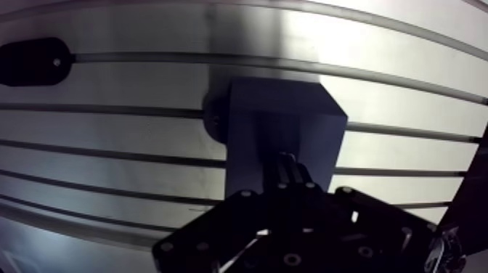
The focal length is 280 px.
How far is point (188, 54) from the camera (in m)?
0.22
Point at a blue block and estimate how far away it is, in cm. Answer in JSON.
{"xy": [288, 118], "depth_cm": 16.6}
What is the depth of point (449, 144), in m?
0.25
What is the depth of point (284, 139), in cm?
17.1
